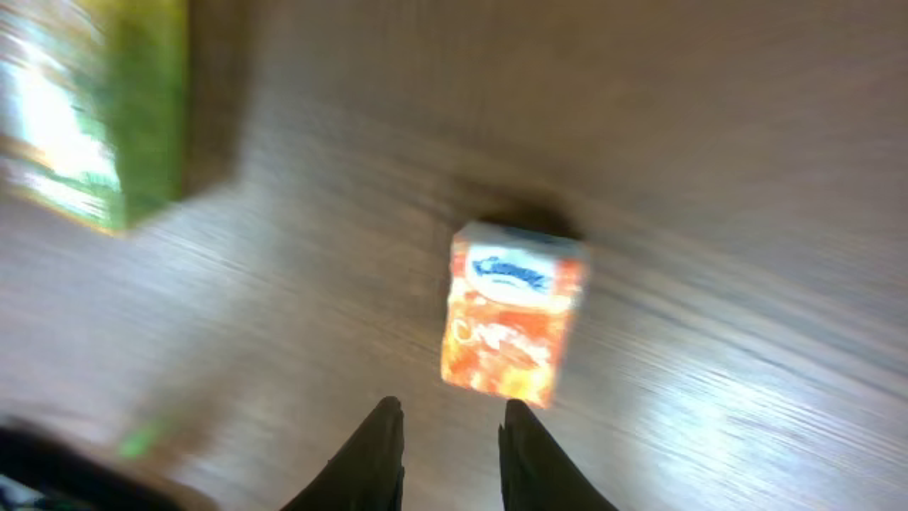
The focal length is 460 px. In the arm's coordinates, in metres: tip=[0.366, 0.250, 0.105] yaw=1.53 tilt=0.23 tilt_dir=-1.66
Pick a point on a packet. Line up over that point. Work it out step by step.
Packet: pixel (518, 268)
Where the gripper would land: (499, 268)
Gap right in the image ≈ 0.006 m
Gap up in the image ≈ 0.000 m
Image right, in the arm's axes = (cos(yaw), sin(yaw)) = (cos(1.53), sin(1.53)) = (0.041, 0.999)
Image up, in the arm's axes = (-sin(yaw), cos(yaw)) = (-0.999, 0.041)
Move = gap right × image right + gap up × image up = 0.006 × (0.041, 0.999) + 0.000 × (-0.999, 0.041) = (0.000, 0.006) m
New position = tip + move = (0.366, 0.250) + (0.000, 0.006) = (0.366, 0.256) m
Distance to move = √(0.000² + 0.006²) = 0.006 m
Lined up before moving (within 0.02 m)? 0.006 < 0.02, so yes
